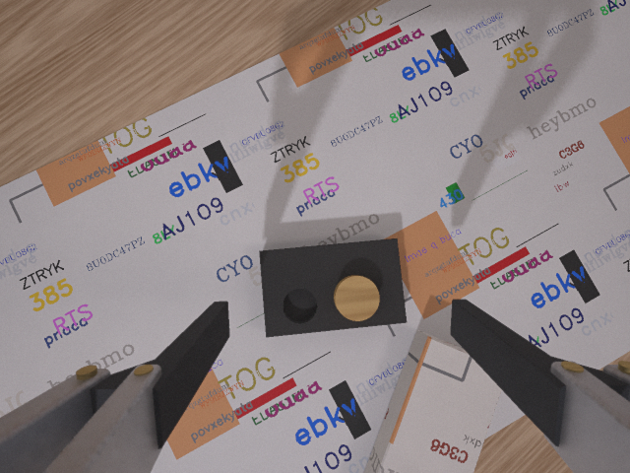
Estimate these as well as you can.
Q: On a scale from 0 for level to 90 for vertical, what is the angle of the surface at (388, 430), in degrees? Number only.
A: 89
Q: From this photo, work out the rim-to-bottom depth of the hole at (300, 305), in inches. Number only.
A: 0.2
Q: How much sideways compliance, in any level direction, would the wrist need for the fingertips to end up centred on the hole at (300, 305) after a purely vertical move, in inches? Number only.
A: 0.7
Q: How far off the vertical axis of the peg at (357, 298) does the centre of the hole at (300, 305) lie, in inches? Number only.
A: 1.2
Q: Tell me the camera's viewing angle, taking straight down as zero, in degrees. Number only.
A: 5
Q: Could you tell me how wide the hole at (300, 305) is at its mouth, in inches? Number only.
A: 0.7
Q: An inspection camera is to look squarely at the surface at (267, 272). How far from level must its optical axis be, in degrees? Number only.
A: 89
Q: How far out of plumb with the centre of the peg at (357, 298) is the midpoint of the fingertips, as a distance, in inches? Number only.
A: 0.5
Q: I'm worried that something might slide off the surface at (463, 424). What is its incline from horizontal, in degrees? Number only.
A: 0
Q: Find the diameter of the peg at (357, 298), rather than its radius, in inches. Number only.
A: 0.9
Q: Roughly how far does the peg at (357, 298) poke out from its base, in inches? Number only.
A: 0.3
